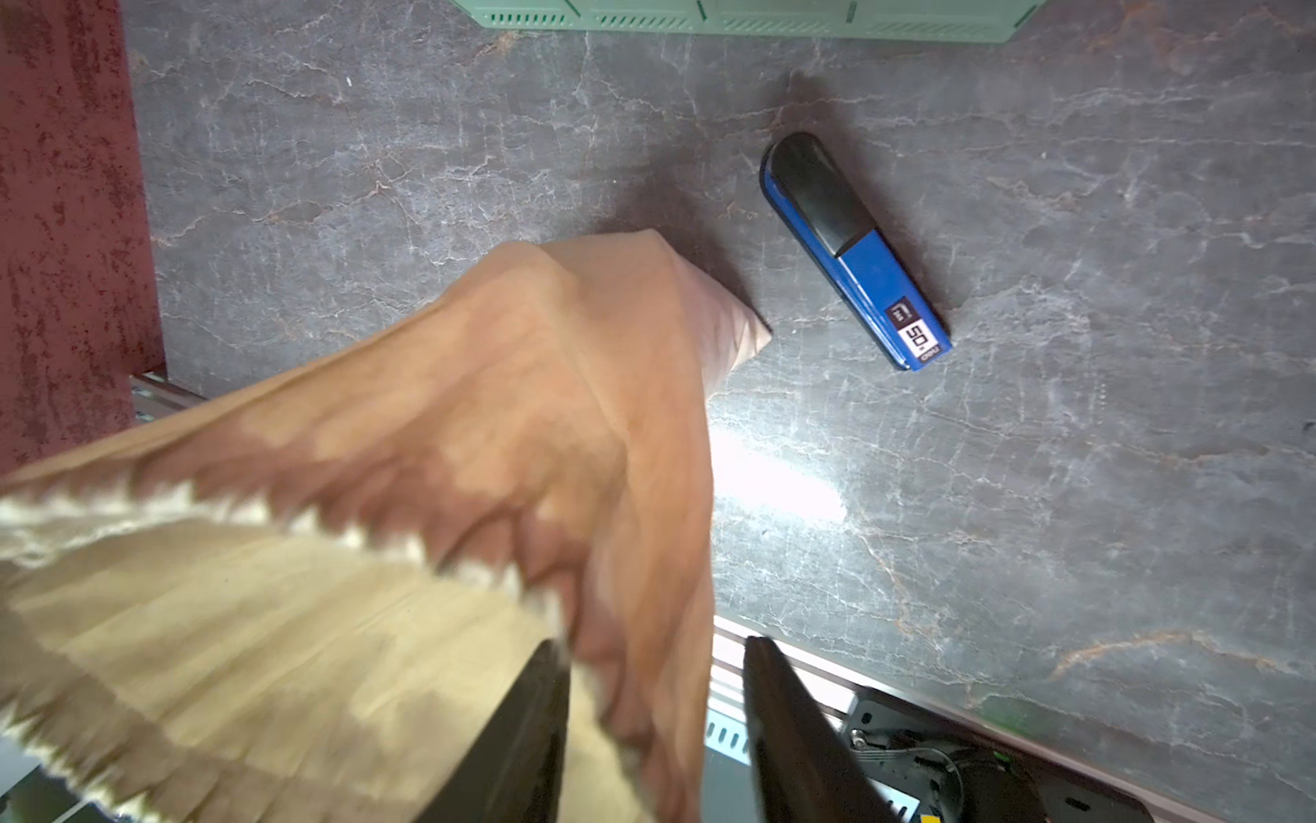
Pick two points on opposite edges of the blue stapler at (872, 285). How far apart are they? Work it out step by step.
Physical span ≈ 14.6 cm
Edge pixels: (774, 141), (927, 364)
Apparent span = √((927 - 774)² + (364 - 141)²) = 270 px
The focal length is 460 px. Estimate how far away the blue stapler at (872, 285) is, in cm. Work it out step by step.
Distance from the camera = focal length × physical span / apparent span = 460 × 14.6 / 270 = 24.9 cm
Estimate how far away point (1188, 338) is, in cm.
25.9
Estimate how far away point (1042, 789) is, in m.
0.349
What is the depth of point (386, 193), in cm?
37.9
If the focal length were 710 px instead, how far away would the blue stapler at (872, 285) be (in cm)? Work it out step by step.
Distance from the camera = focal length × physical span / apparent span = 710 × 14.6 / 270 = 38.4 cm
